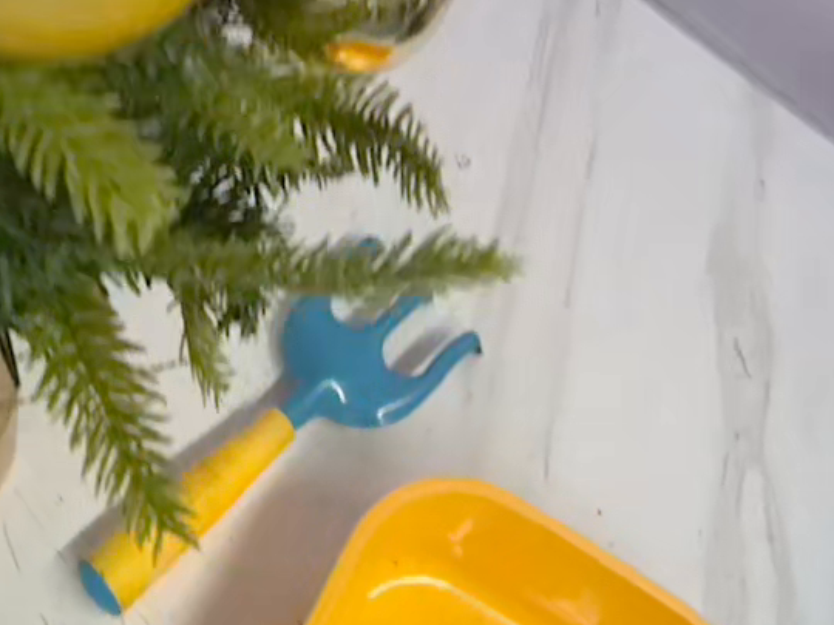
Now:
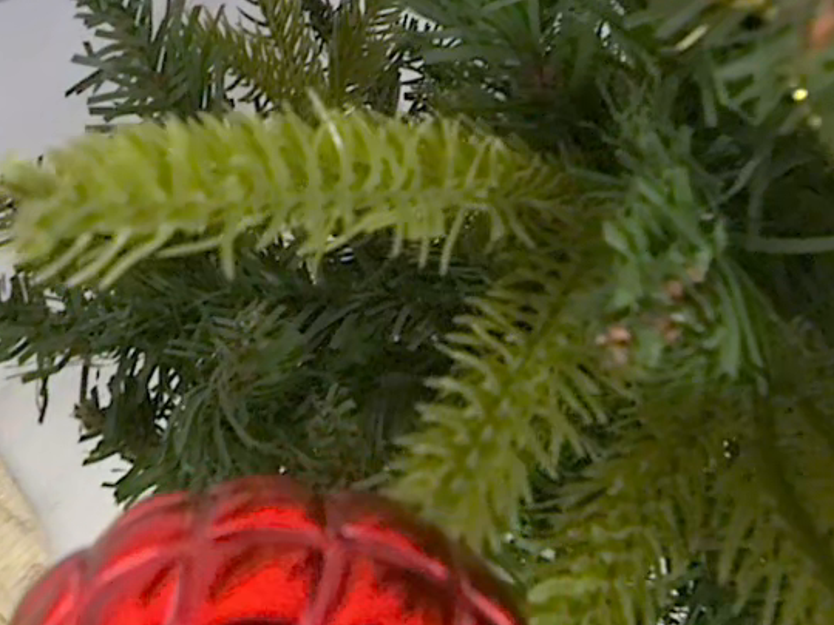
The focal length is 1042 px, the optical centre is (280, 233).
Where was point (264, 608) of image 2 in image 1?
moved
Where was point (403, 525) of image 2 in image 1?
moved
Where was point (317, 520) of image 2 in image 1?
moved
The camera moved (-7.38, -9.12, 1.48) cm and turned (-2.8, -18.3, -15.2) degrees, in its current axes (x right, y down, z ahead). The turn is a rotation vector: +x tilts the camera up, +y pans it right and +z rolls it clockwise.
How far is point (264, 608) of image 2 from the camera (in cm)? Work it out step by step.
Match in image 1: it moved, so can't triangulate
Depth ≈ 7.5 cm
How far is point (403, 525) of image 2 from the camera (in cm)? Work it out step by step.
Match in image 1: it moved, so can't triangulate
Depth ≈ 8.3 cm
